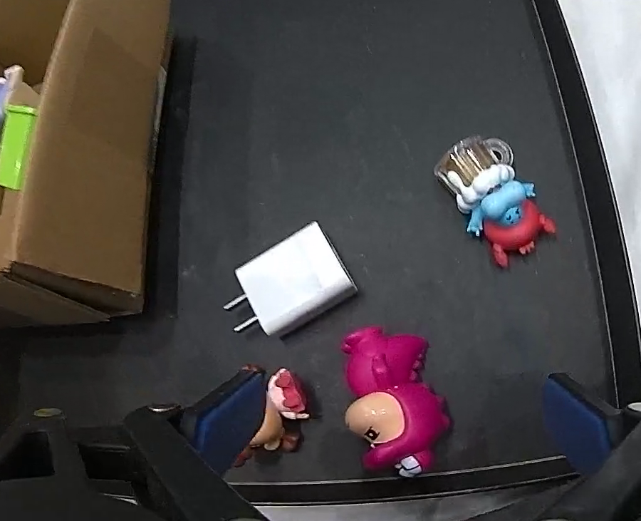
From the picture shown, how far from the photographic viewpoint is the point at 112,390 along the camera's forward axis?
274mm

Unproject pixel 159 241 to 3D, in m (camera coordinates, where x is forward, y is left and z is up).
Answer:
(0.288, 0.090, 0.010)

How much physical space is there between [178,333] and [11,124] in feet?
0.529

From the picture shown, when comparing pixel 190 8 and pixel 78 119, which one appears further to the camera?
pixel 190 8

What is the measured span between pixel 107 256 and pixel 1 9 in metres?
0.204

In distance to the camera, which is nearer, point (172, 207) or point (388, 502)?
point (388, 502)

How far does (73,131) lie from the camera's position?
0.216 metres

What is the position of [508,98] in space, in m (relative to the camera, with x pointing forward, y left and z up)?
(0.254, -0.095, 0.084)

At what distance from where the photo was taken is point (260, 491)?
23.7 cm

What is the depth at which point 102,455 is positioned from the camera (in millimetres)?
84

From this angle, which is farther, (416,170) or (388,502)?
(416,170)

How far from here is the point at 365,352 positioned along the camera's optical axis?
0.213 meters

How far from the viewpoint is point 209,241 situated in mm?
279

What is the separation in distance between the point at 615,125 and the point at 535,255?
0.265 ft

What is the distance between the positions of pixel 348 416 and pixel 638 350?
120 millimetres

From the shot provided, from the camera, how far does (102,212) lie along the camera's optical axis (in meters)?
0.233

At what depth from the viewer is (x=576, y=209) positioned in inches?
9.11

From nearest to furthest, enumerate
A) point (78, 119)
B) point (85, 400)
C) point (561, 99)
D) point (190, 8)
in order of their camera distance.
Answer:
1. point (78, 119)
2. point (561, 99)
3. point (85, 400)
4. point (190, 8)

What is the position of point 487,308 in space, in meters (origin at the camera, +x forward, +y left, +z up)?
(0.232, -0.075, -0.022)

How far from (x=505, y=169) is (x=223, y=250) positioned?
5.77 inches

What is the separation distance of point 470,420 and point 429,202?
0.105m

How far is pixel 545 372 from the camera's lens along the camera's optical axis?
21.8cm

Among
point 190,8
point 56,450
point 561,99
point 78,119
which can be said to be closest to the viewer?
point 56,450
